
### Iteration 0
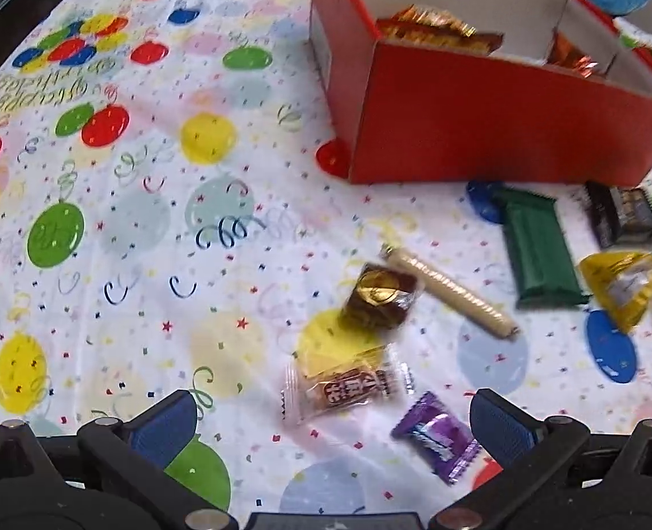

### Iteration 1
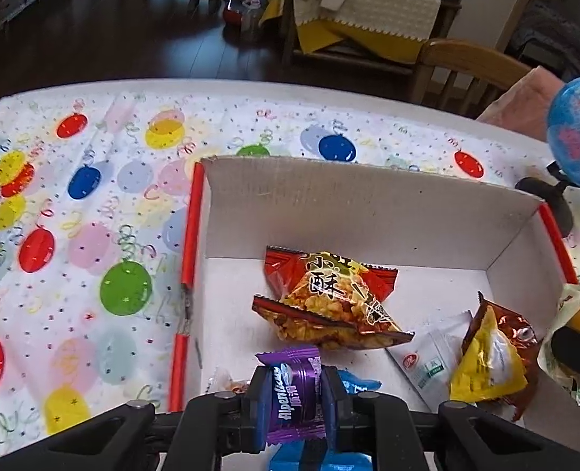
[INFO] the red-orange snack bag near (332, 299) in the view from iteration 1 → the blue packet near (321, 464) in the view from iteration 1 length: 105 mm
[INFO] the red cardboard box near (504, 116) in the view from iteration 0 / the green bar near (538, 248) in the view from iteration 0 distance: 84 mm
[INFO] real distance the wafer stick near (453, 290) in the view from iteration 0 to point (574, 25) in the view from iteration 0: 347 mm
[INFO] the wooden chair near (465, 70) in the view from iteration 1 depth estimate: 732 mm
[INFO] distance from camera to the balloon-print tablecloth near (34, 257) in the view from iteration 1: 298 mm
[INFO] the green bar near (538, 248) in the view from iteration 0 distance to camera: 244 mm
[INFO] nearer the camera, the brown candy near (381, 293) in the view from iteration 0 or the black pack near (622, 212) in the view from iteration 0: the brown candy
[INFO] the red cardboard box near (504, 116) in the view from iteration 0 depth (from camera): 228 mm
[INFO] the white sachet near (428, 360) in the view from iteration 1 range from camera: 254 mm
